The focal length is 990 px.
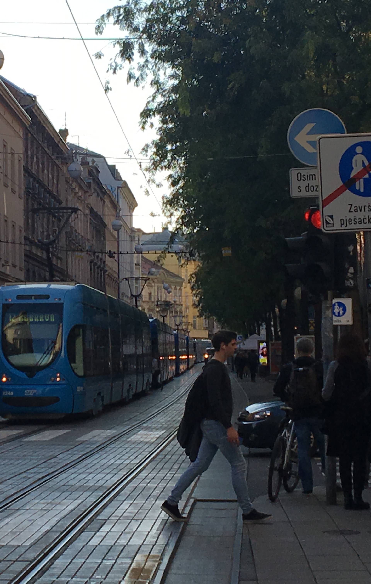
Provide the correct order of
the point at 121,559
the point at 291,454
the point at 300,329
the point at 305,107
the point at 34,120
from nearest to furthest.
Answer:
the point at 121,559
the point at 291,454
the point at 305,107
the point at 300,329
the point at 34,120

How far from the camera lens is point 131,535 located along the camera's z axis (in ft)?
27.3

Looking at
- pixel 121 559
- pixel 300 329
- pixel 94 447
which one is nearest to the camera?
pixel 121 559

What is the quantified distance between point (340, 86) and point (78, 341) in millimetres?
8148

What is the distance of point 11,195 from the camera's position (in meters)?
52.3

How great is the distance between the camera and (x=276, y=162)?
22.1 m

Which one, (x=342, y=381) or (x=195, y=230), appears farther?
(x=195, y=230)

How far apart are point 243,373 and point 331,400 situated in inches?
2659

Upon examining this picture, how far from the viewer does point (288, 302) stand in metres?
31.8

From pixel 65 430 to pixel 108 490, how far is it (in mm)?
9743

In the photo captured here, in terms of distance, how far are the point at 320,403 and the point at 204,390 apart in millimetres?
2248

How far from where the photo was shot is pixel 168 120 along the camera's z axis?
22.7 metres

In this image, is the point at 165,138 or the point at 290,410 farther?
the point at 165,138

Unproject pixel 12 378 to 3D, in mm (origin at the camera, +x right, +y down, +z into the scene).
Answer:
(-3895, 1938, 22281)

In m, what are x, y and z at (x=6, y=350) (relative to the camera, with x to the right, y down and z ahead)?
(-4.07, 1.32, 22.50)

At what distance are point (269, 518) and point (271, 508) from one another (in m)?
0.76

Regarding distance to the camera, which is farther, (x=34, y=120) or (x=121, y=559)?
(x=34, y=120)

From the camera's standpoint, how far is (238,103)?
21.9 meters

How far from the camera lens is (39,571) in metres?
6.92

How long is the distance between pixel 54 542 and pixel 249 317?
4364 centimetres

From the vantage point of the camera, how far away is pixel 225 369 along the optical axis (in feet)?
29.1

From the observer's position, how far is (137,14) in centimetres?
2259

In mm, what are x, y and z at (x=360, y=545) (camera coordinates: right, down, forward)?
(1357, 1973, 7695)
